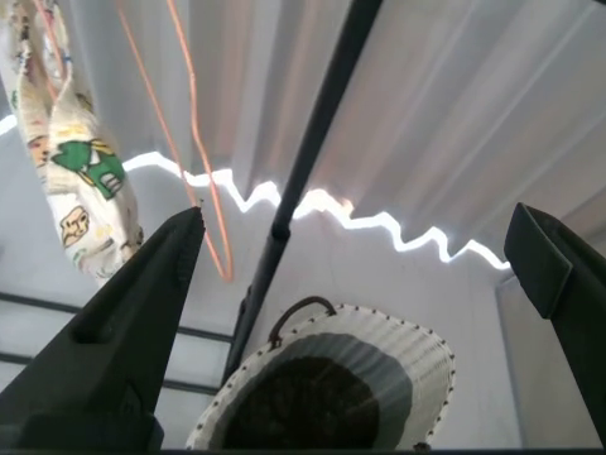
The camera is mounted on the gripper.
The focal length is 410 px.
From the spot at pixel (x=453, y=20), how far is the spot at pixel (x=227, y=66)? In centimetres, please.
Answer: It's about 56.1 cm.
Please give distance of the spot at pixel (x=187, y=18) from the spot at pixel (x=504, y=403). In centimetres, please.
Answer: Estimated: 144.9 cm.
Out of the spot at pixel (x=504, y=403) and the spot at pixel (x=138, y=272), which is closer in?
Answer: Going with the spot at pixel (x=138, y=272).
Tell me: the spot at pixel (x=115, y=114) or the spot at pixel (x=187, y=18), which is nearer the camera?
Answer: The spot at pixel (x=187, y=18), by the look of it.
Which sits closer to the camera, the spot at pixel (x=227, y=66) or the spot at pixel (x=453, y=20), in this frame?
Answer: The spot at pixel (x=453, y=20) is closer.
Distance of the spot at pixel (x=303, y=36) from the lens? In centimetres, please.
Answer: About 95.1 cm from the camera.
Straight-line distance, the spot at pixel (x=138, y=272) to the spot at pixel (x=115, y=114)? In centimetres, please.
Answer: I get 125.3 cm.
